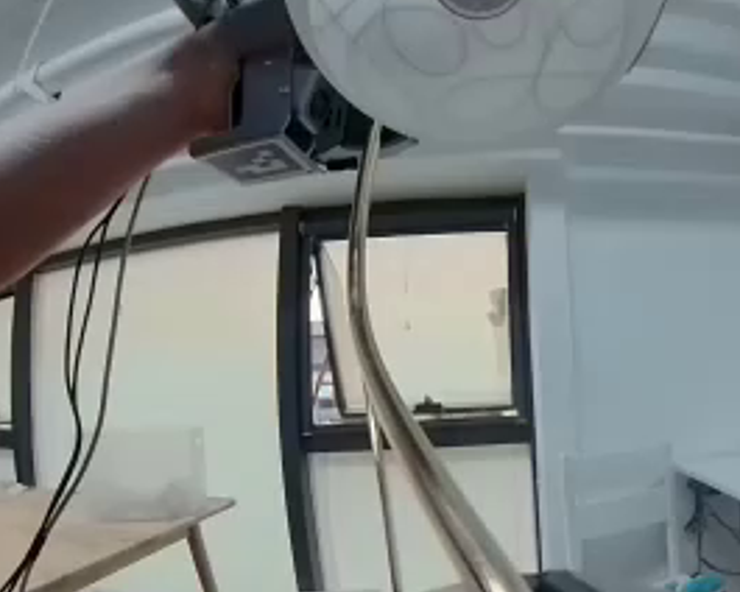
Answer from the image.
the spot at pixel x=677, y=46 distance from lens - 37.1 inches
depth of the spot at pixel x=646, y=330 - 42.4 inches
Distance (the spot at pixel x=568, y=495, the spot at pixel x=646, y=330) - 22.6 inches
the spot at pixel x=568, y=495 depth (from camera) - 34.6 inches
which farther the spot at pixel x=596, y=462 vs the spot at pixel x=194, y=188 - the spot at pixel x=194, y=188
less depth (the spot at pixel x=738, y=62 vs the spot at pixel x=311, y=437) - the spot at pixel x=738, y=62
